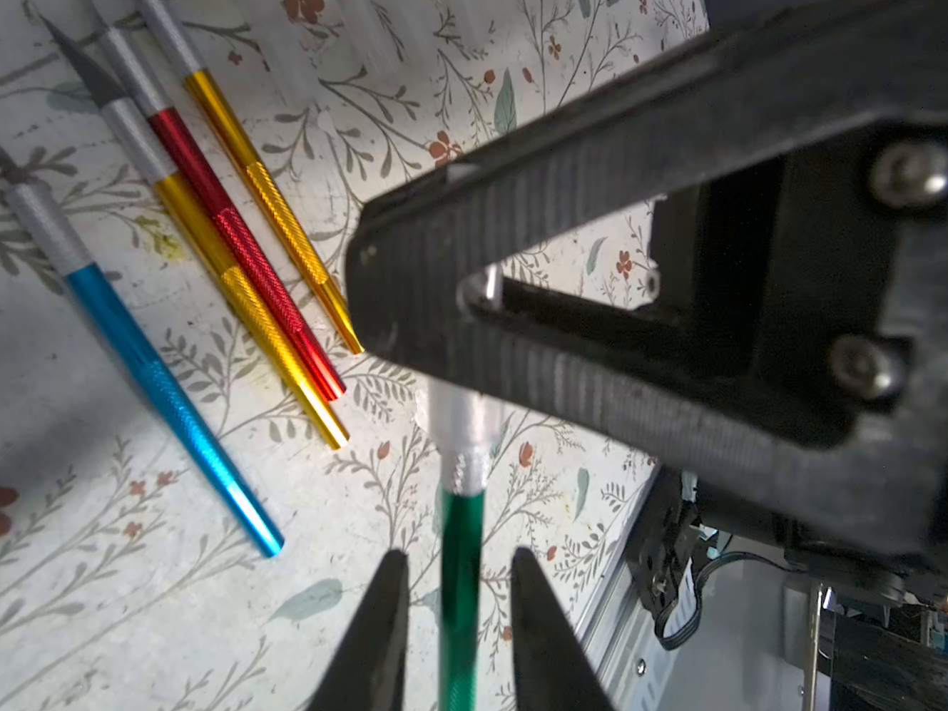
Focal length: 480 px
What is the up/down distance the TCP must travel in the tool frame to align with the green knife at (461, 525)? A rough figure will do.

2 centimetres up.

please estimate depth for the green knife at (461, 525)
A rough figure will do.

Approx. 8 centimetres.

